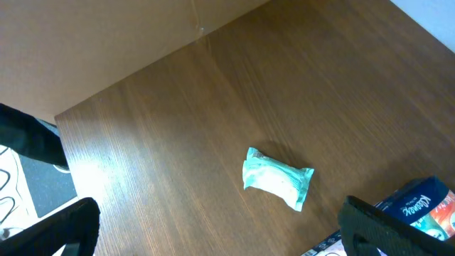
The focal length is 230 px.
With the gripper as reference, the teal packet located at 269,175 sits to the right.
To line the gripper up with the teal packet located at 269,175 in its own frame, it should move 0.069m right and 0.171m down.
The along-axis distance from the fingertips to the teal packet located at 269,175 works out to 0.246m.
